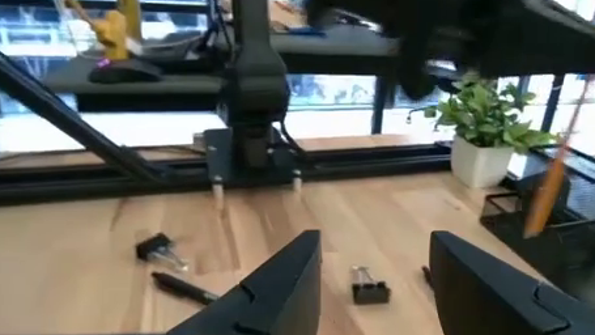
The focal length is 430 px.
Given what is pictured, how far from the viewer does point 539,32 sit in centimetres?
21.8

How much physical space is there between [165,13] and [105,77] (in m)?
2.58

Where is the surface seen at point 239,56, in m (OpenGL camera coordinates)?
(-0.068, 0.135, -0.531)

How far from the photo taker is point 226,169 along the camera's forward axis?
586mm

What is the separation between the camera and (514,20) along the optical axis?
216 mm

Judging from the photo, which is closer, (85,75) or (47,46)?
(85,75)

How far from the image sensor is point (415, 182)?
62.3 cm

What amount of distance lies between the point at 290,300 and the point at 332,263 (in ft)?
1.24

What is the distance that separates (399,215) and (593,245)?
21.9cm

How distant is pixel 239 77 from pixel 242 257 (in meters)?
0.22

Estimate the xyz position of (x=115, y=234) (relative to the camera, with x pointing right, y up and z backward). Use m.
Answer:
(-0.194, -0.073, -0.479)

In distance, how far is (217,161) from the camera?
0.61m

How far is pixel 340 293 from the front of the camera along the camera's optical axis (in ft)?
1.29

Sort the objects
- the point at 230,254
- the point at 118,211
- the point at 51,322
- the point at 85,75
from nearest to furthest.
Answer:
1. the point at 51,322
2. the point at 230,254
3. the point at 118,211
4. the point at 85,75

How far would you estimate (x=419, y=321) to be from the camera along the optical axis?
0.36 m

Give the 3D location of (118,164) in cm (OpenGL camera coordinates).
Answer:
(-21.8, 0.4, -54.6)

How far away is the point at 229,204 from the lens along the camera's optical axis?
1.792ft

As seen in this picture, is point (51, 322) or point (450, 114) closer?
point (51, 322)

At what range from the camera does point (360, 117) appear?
3.47 m

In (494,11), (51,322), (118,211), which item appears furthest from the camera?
(118,211)

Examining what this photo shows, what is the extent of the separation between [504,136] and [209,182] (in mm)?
391

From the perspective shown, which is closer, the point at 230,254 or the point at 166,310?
the point at 166,310

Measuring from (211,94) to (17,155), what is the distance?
0.34m
